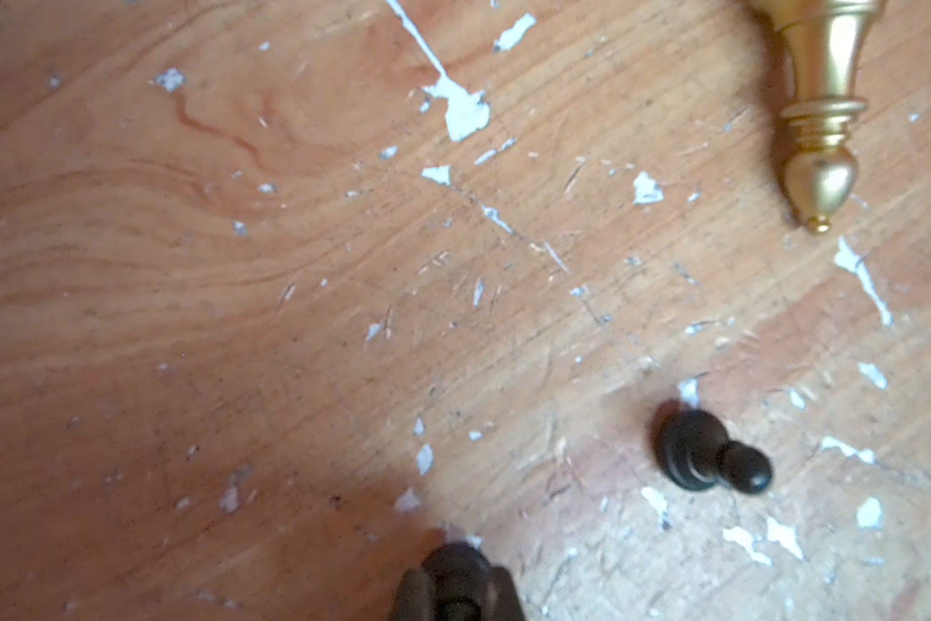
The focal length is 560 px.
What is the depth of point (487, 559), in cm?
11.1
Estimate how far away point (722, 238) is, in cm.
12.5
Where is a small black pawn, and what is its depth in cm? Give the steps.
Position in the image: (705, 460)
Edge pixels: (663, 425), (753, 494)
Span in the image = √((753 − 663)² + (494 − 425)²) = 113 px
Real span ≈ 2.1 cm
Distance from the camera = focal length × real span ÷ span in the image = 560 × 2.1 ÷ 113 = 10.4 cm
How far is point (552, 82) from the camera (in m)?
0.122
